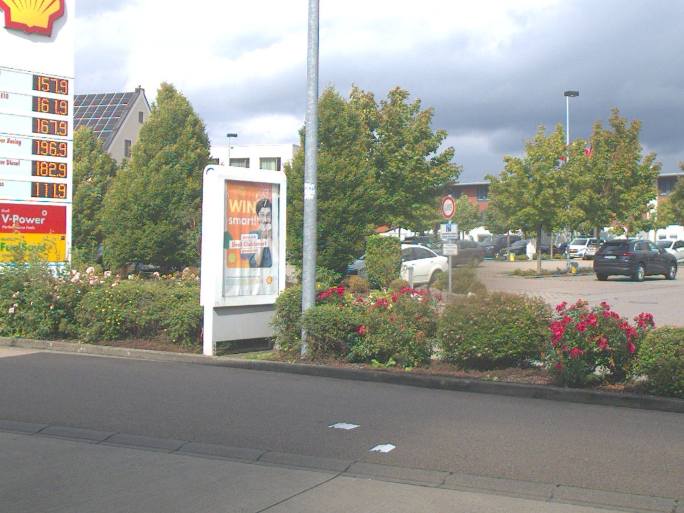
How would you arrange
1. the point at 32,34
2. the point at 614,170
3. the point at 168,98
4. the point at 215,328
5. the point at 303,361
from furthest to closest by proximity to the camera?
1. the point at 614,170
2. the point at 168,98
3. the point at 32,34
4. the point at 215,328
5. the point at 303,361

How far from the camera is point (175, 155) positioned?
32.6 m

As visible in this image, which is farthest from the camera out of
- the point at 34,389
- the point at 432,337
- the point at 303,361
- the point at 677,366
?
the point at 303,361

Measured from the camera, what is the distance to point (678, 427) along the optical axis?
767 centimetres

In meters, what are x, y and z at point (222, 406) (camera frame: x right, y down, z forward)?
(-1.19, 1.42, 8.85)

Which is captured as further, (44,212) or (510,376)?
(44,212)

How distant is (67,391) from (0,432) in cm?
202

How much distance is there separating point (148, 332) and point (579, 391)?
7.23 metres

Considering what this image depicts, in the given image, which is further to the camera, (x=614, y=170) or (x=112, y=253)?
(x=614, y=170)

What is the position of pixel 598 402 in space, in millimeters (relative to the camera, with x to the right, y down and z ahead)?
(2611, 1416, 8936)

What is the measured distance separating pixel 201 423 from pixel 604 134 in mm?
37022

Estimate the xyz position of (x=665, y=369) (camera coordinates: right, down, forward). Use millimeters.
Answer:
(3256, 1089, 8820)

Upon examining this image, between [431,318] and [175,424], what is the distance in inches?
150

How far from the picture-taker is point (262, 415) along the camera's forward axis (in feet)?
27.2

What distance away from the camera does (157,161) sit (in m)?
33.1

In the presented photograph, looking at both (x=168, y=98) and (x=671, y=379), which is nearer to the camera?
(x=671, y=379)

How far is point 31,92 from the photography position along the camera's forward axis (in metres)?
17.5

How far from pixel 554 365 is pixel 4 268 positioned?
11.8 meters

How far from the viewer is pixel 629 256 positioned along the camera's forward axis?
115 ft

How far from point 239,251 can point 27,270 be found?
402 cm

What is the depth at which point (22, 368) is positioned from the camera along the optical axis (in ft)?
38.2

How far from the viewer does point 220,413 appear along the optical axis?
843 cm

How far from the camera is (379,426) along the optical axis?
778cm
